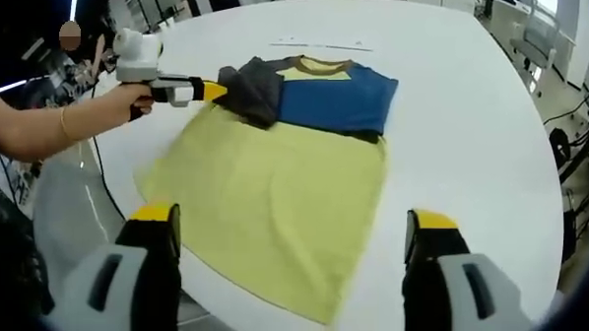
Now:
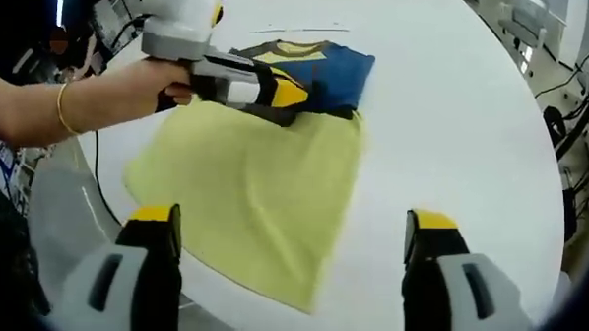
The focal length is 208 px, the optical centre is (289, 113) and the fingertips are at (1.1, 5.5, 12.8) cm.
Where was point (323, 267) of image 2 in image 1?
[347, 285]
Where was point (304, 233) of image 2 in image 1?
[327, 252]
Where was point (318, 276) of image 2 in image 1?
[342, 293]
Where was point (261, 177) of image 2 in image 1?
[285, 194]
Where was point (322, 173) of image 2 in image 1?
[347, 195]
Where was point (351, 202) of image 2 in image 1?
[374, 224]
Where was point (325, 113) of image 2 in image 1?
[351, 136]
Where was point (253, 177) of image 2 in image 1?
[277, 193]
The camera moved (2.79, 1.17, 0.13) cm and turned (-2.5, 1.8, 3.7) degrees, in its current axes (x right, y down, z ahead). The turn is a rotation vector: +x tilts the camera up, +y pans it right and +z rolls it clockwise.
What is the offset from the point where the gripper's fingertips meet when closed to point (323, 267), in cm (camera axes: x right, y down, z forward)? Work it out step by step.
In image 1: (347, 285)
Lens distortion: too large to triangulate
Depth by eye ≈ 15.0 cm
Right of the camera ≈ 3.1 cm
Down from the camera ≈ 14.1 cm
Offset = (right, down, depth) − fingertips = (3.1, 14.1, 15.0) − (1.1, 5.5, 12.8) = (2.0, 8.6, 2.2) cm
If I closed now, would that point be between the fingertips? no
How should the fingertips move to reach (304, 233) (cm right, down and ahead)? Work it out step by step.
In image 1: (327, 252)
Lens distortion: too large to triangulate
Depth by eye ≈ 17.8 cm
Right of the camera ≈ 1.5 cm
Down from the camera ≈ 11.8 cm
Offset = (right, down, depth) − fingertips = (1.5, 11.8, 17.8) − (1.1, 5.5, 12.8) = (0.4, 6.3, 5.0) cm
If I closed now, would that point be between the fingertips? no
